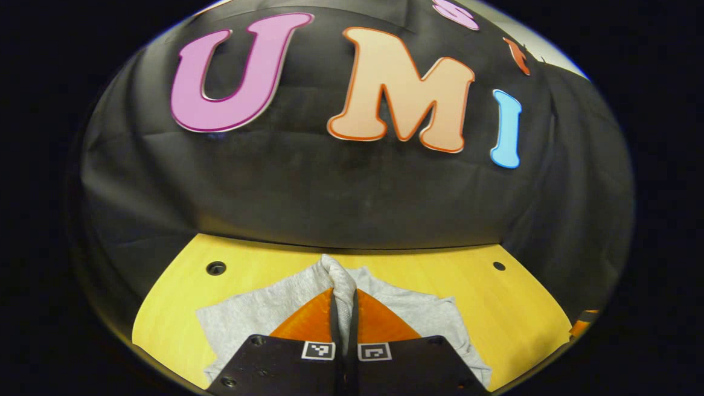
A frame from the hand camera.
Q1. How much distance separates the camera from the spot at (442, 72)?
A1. I'd estimate 0.306 m.

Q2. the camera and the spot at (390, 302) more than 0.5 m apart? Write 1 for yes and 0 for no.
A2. 0

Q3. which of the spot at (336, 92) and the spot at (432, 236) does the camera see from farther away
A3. the spot at (432, 236)

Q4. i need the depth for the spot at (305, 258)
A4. I'd say 0.447 m.

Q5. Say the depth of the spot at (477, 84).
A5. It's roughly 0.317 m from the lens.

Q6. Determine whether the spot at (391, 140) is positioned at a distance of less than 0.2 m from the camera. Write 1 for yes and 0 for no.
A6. 0

